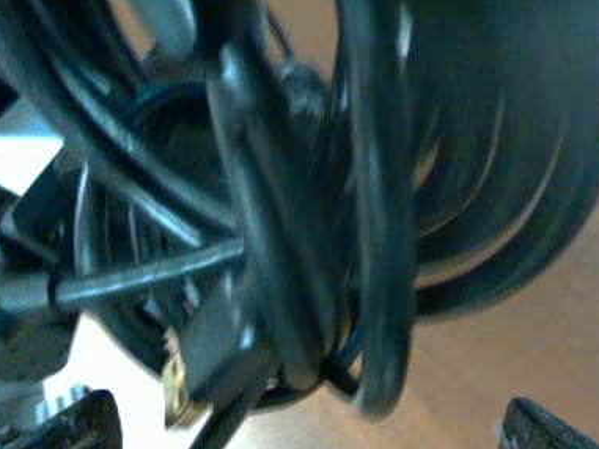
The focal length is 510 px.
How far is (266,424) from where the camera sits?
1.769 feet

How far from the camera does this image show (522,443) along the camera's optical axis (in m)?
0.084

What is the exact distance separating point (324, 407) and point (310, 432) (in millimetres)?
29

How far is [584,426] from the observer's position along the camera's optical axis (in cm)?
42.5

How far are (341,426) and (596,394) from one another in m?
0.238

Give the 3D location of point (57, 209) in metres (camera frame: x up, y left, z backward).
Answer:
(0.004, 0.074, -0.157)

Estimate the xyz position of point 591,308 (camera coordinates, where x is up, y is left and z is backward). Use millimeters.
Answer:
(-84, -294, -498)

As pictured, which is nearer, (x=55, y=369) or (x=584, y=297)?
(x=55, y=369)

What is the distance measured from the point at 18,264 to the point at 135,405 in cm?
52.7

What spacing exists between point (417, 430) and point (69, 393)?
44.8 cm

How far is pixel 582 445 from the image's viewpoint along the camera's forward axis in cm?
7.1

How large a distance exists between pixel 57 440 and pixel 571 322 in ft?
1.727

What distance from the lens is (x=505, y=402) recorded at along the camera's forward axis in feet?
1.523

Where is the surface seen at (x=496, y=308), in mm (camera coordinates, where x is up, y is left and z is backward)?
(-90, -212, -538)

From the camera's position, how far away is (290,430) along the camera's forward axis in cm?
52.3

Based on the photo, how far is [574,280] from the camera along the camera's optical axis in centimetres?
52.7

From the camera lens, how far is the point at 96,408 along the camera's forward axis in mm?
85

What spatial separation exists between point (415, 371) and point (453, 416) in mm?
62

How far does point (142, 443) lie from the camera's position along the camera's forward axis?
581mm
